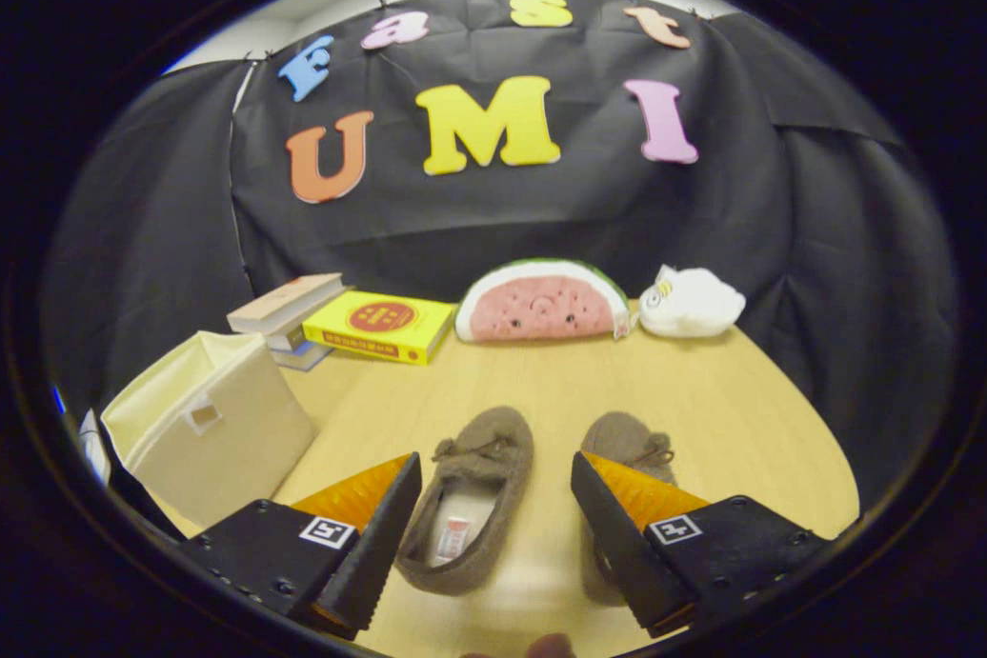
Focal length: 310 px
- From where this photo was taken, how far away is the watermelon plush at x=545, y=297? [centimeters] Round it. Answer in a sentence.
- In camera coordinates, the watermelon plush at x=545, y=297 has a depth of 49 cm.
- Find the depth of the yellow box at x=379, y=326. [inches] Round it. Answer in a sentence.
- From where the picture was taken, the yellow box at x=379, y=326 is about 20 in away.
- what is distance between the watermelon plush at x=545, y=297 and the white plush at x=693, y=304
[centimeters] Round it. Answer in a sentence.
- The watermelon plush at x=545, y=297 and the white plush at x=693, y=304 sit about 25 cm from each other.
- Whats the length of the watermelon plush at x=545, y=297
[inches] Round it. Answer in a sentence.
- Lengthwise, the watermelon plush at x=545, y=297 comes in at around 11 in.
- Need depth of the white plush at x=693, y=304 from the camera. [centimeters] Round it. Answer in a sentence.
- The range from the camera to the white plush at x=693, y=304 is 43 cm.
